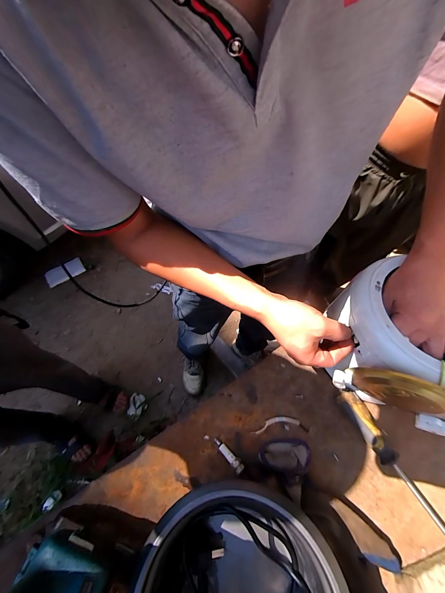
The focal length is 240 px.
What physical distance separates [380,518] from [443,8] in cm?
52.4

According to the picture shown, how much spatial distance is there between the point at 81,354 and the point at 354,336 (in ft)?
4.217

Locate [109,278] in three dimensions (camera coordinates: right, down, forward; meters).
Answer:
(-0.700, -0.112, 1.503)

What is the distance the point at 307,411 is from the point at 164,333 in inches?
42.12

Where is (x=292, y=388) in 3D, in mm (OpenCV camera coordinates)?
(114, 149, 396)

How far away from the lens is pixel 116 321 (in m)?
1.372

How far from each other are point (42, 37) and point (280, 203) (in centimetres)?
22.7

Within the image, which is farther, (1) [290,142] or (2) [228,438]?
(2) [228,438]

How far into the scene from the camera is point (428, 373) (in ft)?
0.872

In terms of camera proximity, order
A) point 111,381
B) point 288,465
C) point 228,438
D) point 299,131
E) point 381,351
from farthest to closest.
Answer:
1. point 111,381
2. point 228,438
3. point 288,465
4. point 381,351
5. point 299,131

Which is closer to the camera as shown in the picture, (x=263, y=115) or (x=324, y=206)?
(x=263, y=115)

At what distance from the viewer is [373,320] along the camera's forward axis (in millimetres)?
297

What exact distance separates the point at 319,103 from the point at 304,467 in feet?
1.351

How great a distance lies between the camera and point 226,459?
338mm

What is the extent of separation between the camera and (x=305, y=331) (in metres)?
0.289

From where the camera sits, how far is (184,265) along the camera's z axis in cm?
32.7

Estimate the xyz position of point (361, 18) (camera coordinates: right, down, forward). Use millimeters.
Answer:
(96, -192, 168)

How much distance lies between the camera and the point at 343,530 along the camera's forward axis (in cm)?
28.8

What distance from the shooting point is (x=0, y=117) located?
17.8cm

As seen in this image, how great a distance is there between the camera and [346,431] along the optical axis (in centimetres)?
37.0

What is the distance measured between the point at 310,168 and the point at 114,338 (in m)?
1.318

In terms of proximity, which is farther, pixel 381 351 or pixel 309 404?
pixel 309 404

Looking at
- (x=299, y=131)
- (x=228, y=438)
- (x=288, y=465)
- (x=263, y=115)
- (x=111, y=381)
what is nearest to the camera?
(x=263, y=115)
